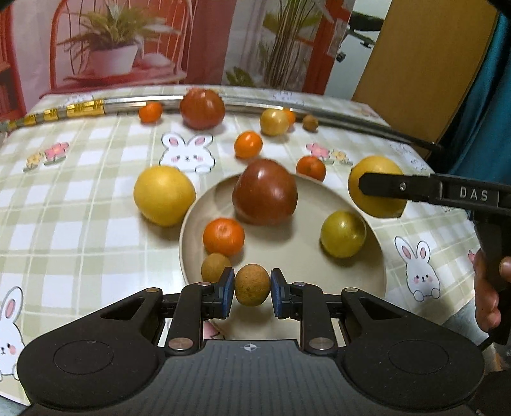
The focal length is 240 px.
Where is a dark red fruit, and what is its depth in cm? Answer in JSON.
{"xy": [264, 191], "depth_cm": 19.7}
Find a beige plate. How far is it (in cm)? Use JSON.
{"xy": [372, 275], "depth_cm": 21.0}
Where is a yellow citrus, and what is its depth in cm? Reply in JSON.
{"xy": [163, 195], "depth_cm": 18.7}
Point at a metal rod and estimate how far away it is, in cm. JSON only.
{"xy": [242, 103], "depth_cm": 36.9}
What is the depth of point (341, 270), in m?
0.22
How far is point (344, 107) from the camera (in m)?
0.54
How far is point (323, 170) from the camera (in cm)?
27.9
